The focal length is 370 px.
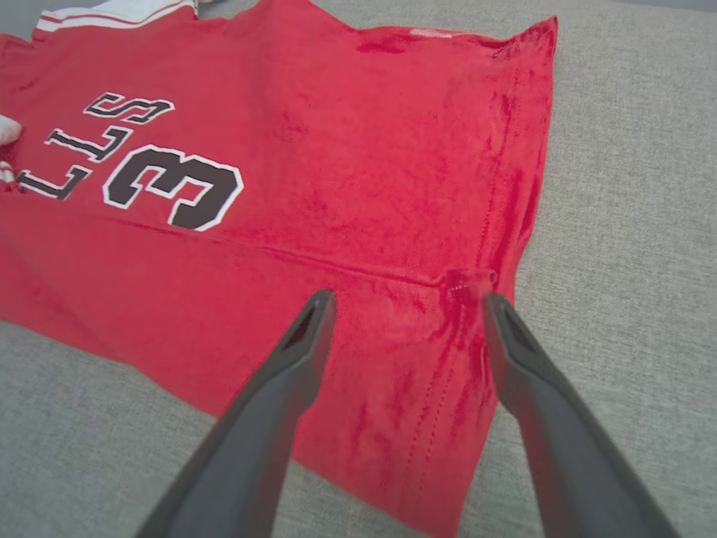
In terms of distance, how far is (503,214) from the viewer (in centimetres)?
15.5

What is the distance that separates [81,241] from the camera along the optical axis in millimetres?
190

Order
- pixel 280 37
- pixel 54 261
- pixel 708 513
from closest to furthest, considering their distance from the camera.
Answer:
pixel 708 513 < pixel 54 261 < pixel 280 37

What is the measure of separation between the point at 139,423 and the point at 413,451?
11.7 cm

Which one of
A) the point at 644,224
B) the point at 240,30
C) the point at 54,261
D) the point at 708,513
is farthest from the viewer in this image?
the point at 240,30

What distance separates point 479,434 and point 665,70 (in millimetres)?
226

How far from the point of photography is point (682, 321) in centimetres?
12.9

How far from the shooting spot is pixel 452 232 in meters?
0.16

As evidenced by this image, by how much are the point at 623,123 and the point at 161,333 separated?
0.24 m

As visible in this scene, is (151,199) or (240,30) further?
(240,30)

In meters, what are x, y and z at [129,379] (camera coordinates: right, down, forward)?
(-0.101, 0.049, 0.170)

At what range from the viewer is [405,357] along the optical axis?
139 mm

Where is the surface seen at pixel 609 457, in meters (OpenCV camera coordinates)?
(0.042, 0.032, 0.057)

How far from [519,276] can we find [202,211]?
156mm

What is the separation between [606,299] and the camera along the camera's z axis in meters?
0.14

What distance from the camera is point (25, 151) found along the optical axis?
0.25 metres

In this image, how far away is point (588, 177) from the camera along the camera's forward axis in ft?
0.54

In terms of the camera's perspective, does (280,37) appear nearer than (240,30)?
Yes

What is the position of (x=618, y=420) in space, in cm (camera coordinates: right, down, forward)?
(9.3, 5.4, 12.2)

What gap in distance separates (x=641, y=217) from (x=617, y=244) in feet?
0.06

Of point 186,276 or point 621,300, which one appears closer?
point 621,300

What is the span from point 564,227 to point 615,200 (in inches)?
1.14

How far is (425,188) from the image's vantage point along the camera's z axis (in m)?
0.17
